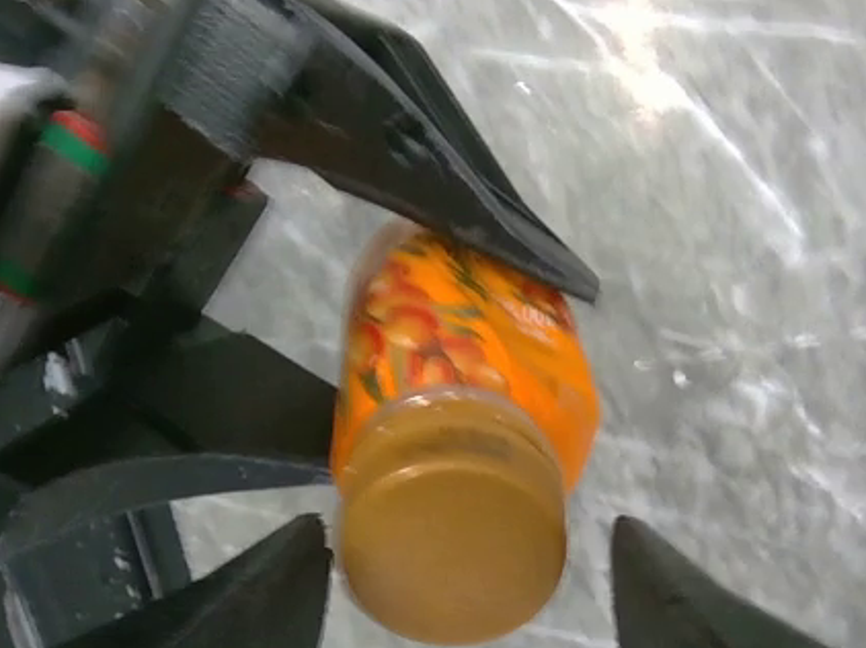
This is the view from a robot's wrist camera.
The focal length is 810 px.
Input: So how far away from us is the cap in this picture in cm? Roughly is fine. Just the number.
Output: 13
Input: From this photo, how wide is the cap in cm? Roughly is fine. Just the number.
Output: 4
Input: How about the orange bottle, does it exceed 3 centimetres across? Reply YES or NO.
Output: YES
